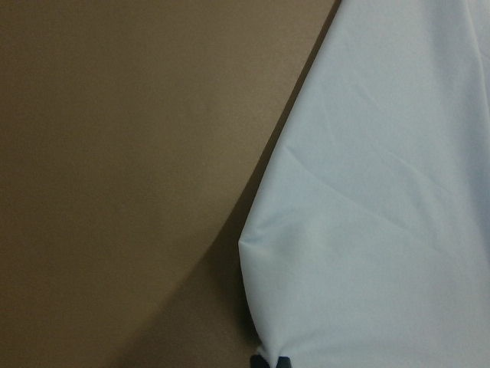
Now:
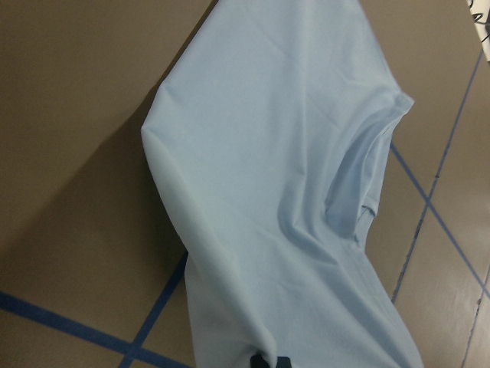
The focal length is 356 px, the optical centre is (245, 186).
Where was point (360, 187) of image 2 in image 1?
out of view
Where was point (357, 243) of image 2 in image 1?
out of view
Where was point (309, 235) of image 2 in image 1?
out of view
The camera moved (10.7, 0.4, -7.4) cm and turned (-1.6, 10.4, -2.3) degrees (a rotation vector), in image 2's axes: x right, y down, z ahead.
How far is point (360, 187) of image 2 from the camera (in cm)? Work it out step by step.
In image 1: out of view, so can't triangulate
Estimated depth ≈ 44.9 cm
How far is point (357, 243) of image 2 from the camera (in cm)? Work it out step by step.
In image 1: out of view, so can't triangulate
Estimated depth ≈ 46.0 cm
